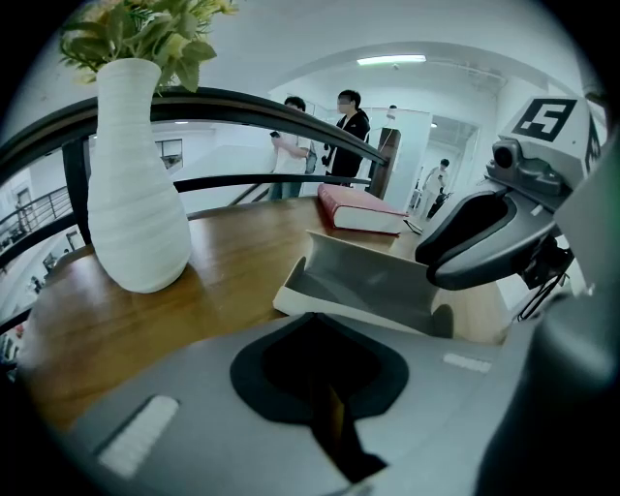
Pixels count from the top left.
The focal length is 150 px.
Question: The spot at 322,226 vs the spot at 336,271, which is nearer the lens?
Answer: The spot at 336,271.

Question: closer one? the spot at 258,319 / the spot at 407,227
Answer: The spot at 258,319.

Question: Given the spot at 341,288 and the spot at 190,341, return the one closer to the camera.
Answer: The spot at 190,341.

Question: The spot at 412,128 — depth (inches)? No need to be exact.
Answer: Around 78 in.

Question: If you measured straight from the spot at 336,271 to the spot at 258,319 with a ruler, what would you get (inches)? No need to be exact.
Answer: Around 4 in.

